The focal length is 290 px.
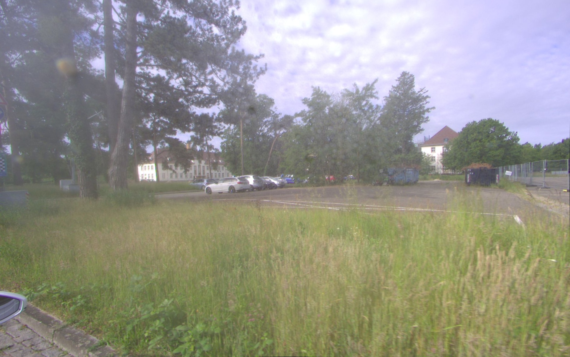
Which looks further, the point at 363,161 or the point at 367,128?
the point at 363,161

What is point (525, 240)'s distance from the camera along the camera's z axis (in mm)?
4298

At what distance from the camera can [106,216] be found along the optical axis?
894 cm

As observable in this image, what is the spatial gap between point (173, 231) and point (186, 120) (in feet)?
47.8

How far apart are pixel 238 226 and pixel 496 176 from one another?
2712 centimetres

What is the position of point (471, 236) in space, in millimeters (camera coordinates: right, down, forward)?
(2106, 565, 3296)

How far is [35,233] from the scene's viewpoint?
6103 mm

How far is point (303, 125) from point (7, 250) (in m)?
31.9

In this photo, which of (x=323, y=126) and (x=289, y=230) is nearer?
(x=289, y=230)

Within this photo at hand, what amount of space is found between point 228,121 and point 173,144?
27.2 m

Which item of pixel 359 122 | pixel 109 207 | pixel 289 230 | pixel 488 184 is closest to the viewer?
pixel 289 230

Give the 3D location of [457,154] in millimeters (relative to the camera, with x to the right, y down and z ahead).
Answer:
(46587, -7560, 78736)

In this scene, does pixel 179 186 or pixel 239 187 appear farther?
pixel 179 186

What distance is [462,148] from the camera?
222 feet

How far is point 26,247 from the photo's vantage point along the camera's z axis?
5.10 metres

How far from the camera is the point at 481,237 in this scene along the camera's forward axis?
11.5ft

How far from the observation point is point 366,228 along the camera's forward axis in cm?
508

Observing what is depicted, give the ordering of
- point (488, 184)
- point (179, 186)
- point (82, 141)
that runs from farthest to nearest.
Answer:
point (179, 186) > point (488, 184) > point (82, 141)

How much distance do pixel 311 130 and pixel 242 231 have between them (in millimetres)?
25486

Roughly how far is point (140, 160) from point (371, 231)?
84090mm

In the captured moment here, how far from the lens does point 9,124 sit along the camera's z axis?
26720 millimetres

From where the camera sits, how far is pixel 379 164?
28233 mm

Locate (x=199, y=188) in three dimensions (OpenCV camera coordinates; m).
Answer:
(-11.09, 0.60, 37.64)
